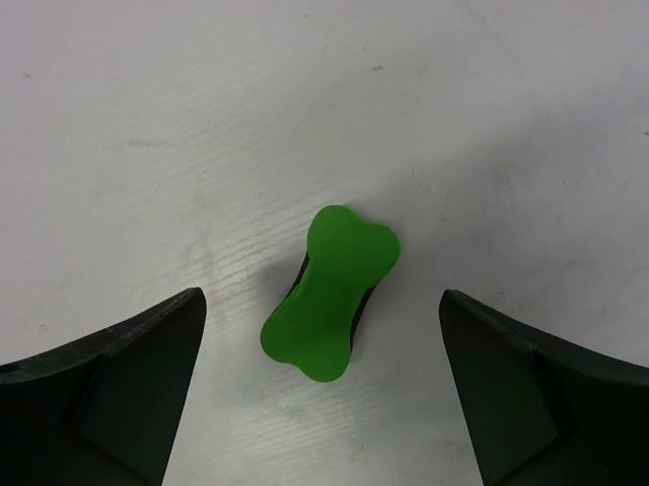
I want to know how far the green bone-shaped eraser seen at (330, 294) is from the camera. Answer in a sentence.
The green bone-shaped eraser seen at (330, 294) is at a depth of 165 millimetres.

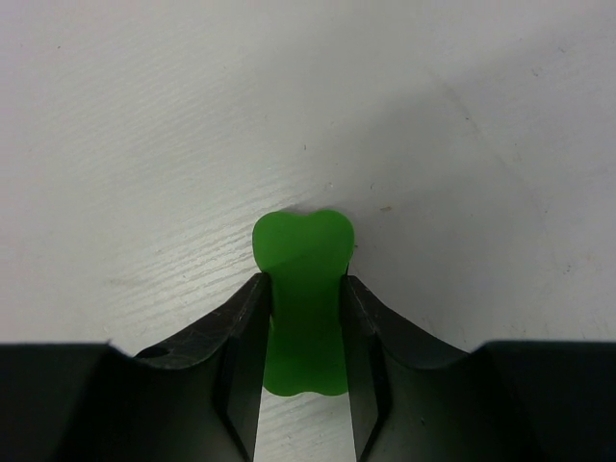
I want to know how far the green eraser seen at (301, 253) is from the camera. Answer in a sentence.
The green eraser seen at (301, 253) is at a depth of 142 millimetres.

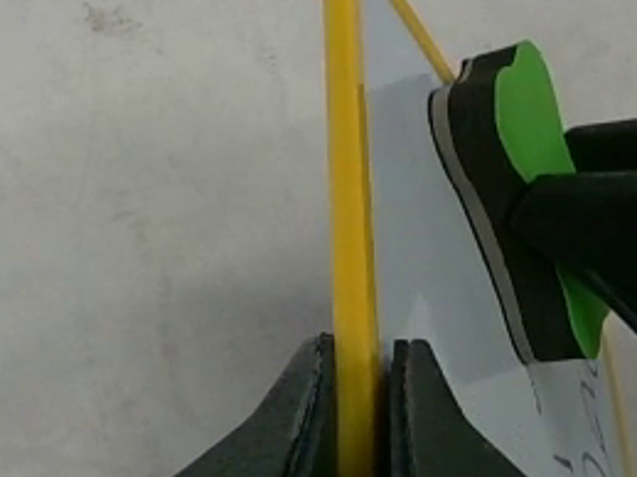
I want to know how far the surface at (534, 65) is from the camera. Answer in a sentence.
The surface at (534, 65) is at a depth of 212 millimetres.

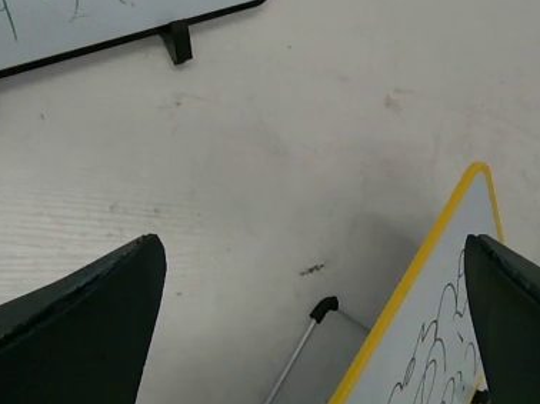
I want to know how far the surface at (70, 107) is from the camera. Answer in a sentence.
The surface at (70, 107) is at a depth of 416 millimetres.

